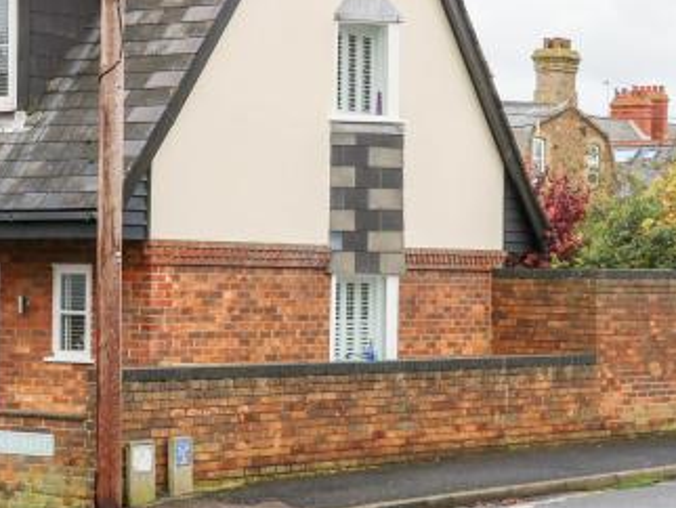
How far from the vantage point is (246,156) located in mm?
23011

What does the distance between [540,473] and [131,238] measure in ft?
16.1

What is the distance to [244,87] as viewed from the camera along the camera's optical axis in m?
23.0

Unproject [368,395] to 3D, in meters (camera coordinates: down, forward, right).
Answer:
(1.50, 21.88, 0.32)

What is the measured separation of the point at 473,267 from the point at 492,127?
189 cm

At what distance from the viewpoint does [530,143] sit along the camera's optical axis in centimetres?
6297

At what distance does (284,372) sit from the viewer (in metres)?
20.9

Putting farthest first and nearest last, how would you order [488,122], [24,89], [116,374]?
[488,122] > [24,89] > [116,374]

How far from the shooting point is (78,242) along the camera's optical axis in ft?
72.6

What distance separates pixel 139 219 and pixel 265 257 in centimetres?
217

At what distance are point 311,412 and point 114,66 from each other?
4612 millimetres

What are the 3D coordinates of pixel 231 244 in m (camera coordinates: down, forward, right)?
(-0.10, 22.78, -1.17)

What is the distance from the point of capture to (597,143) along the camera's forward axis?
229 feet

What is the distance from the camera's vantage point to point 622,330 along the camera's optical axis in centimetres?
2582

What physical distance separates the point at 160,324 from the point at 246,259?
1487mm

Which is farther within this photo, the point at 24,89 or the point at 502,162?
the point at 502,162

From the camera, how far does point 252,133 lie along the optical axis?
23.2m

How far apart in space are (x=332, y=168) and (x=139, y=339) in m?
3.62

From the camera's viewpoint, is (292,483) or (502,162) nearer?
(292,483)

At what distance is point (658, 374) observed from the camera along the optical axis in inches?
1036

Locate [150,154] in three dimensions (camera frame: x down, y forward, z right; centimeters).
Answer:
(-103, 2131, -195)

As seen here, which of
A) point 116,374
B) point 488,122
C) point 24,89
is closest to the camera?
point 116,374
